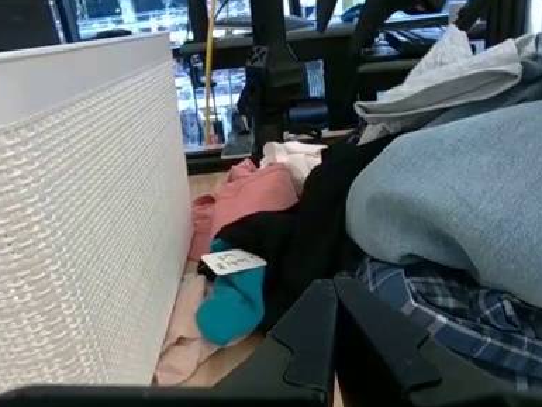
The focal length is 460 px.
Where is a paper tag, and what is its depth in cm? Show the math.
Pixel: (228, 261)
Edge pixels: (208, 265), (258, 257)
Span in the image = sqrt((258 - 208)**2 + (265 - 257)**2) = 51 px
True span ~ 4.6 cm
Distance from the camera = focal length * true span / span in the image = 460 * 4.6 / 51 = 41.5 cm
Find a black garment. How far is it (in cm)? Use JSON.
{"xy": [297, 237], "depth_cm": 40.8}
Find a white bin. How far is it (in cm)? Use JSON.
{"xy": [10, 223], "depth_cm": 18.7}
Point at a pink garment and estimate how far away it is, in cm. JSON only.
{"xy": [256, 190], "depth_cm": 49.3}
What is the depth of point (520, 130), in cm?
28.3
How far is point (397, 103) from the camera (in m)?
0.37
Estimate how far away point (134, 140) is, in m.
0.31
